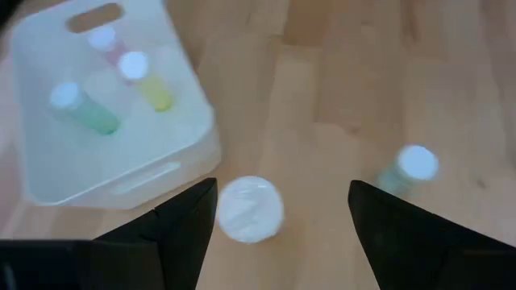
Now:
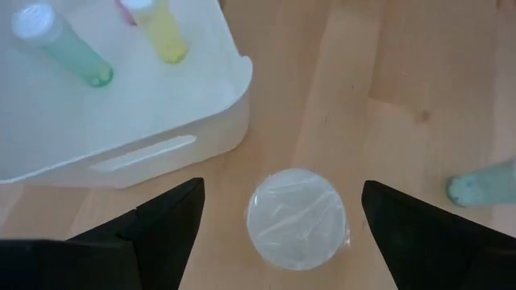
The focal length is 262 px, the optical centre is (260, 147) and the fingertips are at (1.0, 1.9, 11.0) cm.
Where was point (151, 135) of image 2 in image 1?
[149, 164]
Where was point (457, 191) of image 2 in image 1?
[383, 183]
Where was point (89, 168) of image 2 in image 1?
[107, 192]
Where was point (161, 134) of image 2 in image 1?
[156, 162]
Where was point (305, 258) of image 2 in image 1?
[256, 236]
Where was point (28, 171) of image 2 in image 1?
[68, 196]
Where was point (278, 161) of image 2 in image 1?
[247, 174]
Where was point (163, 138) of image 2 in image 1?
[157, 165]
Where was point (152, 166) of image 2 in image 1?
[150, 188]
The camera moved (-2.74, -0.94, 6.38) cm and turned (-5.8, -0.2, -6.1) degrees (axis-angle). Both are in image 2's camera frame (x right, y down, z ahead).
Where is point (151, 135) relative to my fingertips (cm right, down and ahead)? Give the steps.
Same point in image 1: (149, 164)
Lens distortion: small
With the camera's turn undone = (149, 164) rotated by (5.8, 0.2, 6.1) degrees = (150, 126)
Disparity in y = 126 − 135 = -9 px, too small to triangulate
Depth ≈ 11.6 cm
Right of the camera = (x − centre x) × depth ÷ focal length = (151 − 260) × 11.6 ÷ 262 = -4.8 cm
Down from the camera = (y − centre y) × depth ÷ focal length = (135 − 147) × 11.6 ÷ 262 = -0.5 cm
From the fingertips = (right, down, depth) − fingertips = (-4.8, -0.5, 11.6) − (1.0, 1.9, 11.0) = (-5.8, -2.4, 0.6) cm
If I closed now, would that point be between the fingertips? no
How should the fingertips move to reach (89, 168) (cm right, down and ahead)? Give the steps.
Same point in image 1: (107, 192)
Lens distortion: small
With the camera's turn undone = (107, 192) rotated by (5.8, 0.2, 6.1) degrees = (107, 149)
Disparity in y = 149 − 168 = -19 px
Pixels from centre = 149 − 147 = 2 px
Depth = (focal length × move down − pixels from centre × move ahead) ÷ disparity = (262 × (-0.94) − 2 × 6.38) ÷ (-19) = (-246.28 − 12.76) ÷ (-19) = -259.04 ÷ (-19) = 13.6 cm
Right of the camera = (x − centre x) × depth ÷ focal length = (89 − 260) × 13.6 ÷ 262 = -8.9 cm
Down from the camera = (y − centre y) × depth ÷ focal length = (168 − 147) × 13.6 ÷ 262 = 1.1 cm
From the fingertips = (right, down, depth) − fingertips = (-8.9, 1.1, 13.6) − (1.0, 1.9, 11.0) = (-9.9, -0.8, 2.6) cm
If I closed now, would that point be between the fingertips? no
